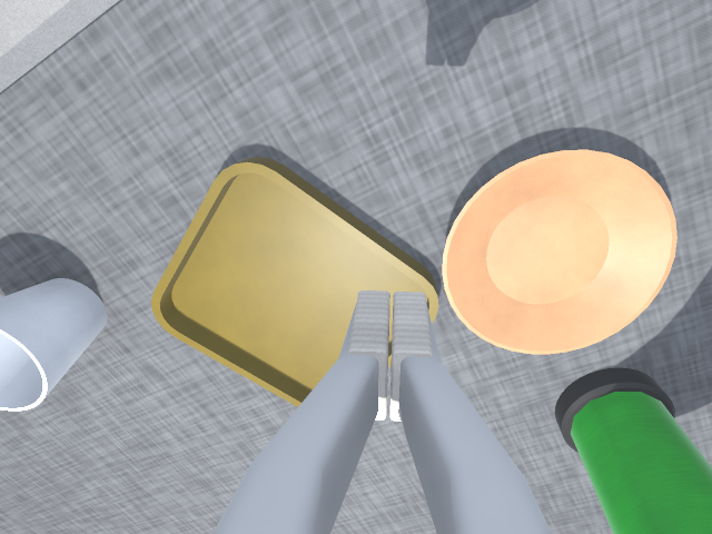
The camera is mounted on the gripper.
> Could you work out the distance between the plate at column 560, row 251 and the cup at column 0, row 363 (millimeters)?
429 millimeters
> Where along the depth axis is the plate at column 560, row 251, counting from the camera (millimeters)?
268 millimeters
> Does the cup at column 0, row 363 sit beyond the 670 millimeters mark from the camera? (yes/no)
no
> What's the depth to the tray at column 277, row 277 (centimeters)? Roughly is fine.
31 centimeters
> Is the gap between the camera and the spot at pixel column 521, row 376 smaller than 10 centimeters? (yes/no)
no
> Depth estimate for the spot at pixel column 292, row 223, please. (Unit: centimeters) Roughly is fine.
29 centimeters
